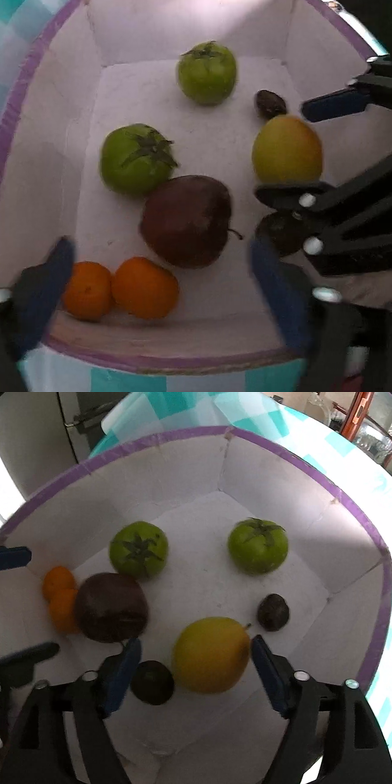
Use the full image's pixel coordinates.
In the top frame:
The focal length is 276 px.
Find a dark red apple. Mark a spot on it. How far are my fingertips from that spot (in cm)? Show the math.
Where the fingertips would meet: at (162, 242), depth ≈ 13.1 cm
Dark red apple: at (187, 221), depth ≈ 15.9 cm
Ahead = object depth - fingertip depth = 15.9 - 13.1 = 2.8 cm
Right of the fingertips ≈ 1.5 cm
Down from the fingertips ≈ -0.5 cm
Distance = sqrt(ahead^2 + right^2 + down^2) = sqrt(2.8^2 + 1.5^2 + (-0.5)^2) = 3.2 cm
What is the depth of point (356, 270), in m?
0.085
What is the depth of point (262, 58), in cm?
31.8
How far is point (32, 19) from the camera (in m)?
0.214
